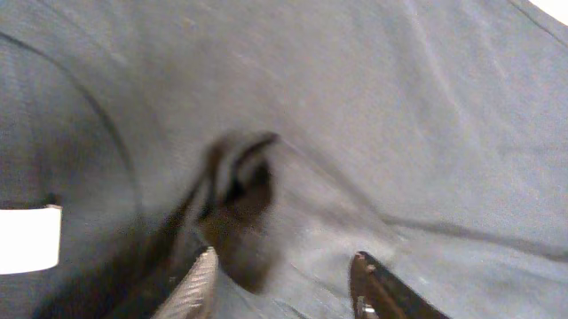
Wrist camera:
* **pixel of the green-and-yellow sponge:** Not found
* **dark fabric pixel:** (399, 116)
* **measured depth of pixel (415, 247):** 23.1 cm
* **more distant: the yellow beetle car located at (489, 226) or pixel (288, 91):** Yellow beetle car not visible
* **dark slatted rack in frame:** Nope
